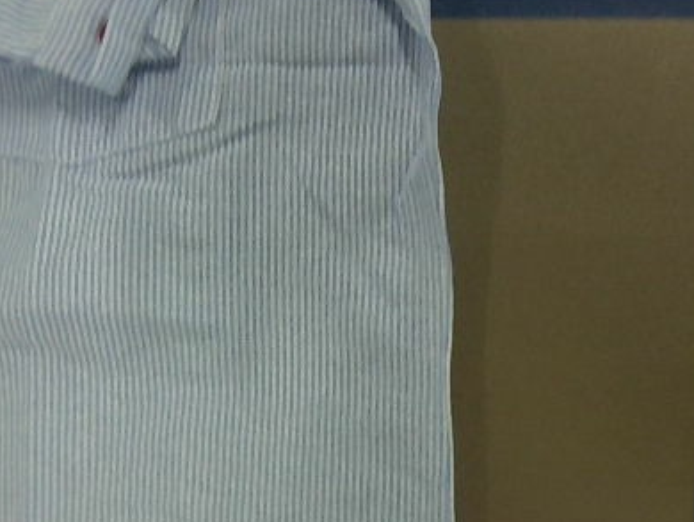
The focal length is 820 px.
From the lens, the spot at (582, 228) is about 27.3cm away.
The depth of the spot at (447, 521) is 27.0cm.
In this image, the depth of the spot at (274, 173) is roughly 28.9cm.
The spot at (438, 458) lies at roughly 27.1cm from the camera.
